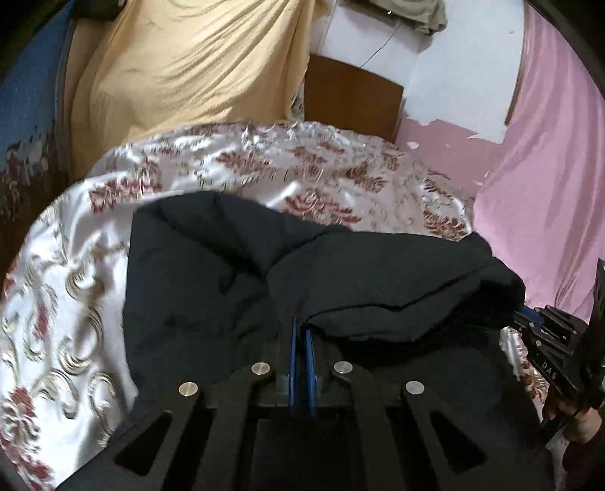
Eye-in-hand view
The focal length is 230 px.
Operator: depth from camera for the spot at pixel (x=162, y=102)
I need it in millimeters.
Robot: 578 mm.
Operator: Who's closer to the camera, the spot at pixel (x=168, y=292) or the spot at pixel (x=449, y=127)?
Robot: The spot at pixel (x=168, y=292).
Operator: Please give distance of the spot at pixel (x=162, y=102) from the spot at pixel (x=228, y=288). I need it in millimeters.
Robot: 832 mm.
